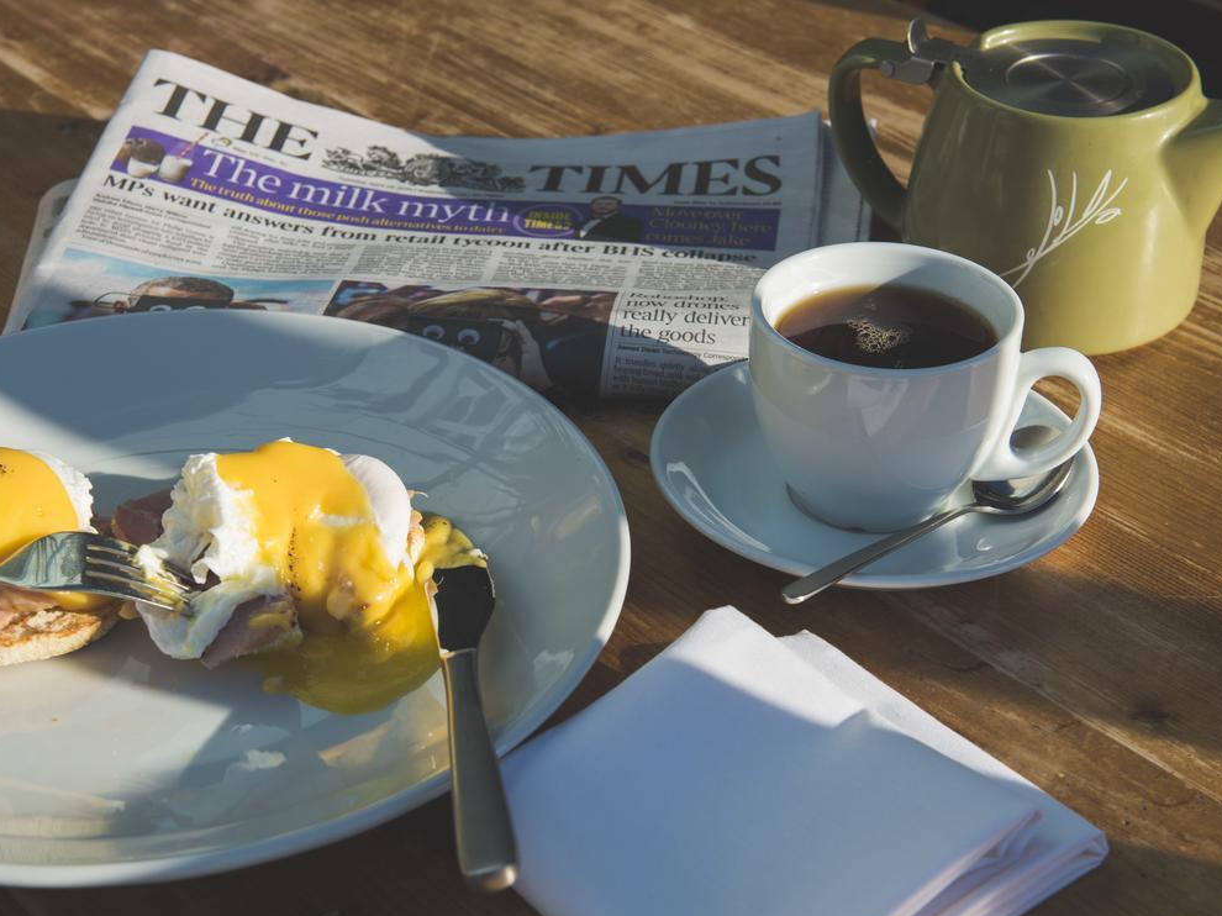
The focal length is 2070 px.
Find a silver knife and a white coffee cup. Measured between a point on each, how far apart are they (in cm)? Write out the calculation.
Silver knife: at (473, 733), depth ≈ 58.4 cm
White coffee cup: at (901, 410), depth ≈ 65.8 cm
Difference across the image ≈ 16.5 cm
Depth difference = 65.8 - 58.4 = 7.4 cm
Distance = sqrt(difference across the image^2 + depth difference^2) = sqrt(16.5^2 + 7.4^2) = 18.1 cm
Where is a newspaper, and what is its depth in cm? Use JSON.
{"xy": [442, 229], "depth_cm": 86.7}
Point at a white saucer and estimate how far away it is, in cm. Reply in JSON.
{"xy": [798, 542], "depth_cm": 69.6}
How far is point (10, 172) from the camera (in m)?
0.927
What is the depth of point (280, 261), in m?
0.846
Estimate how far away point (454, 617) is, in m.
0.636
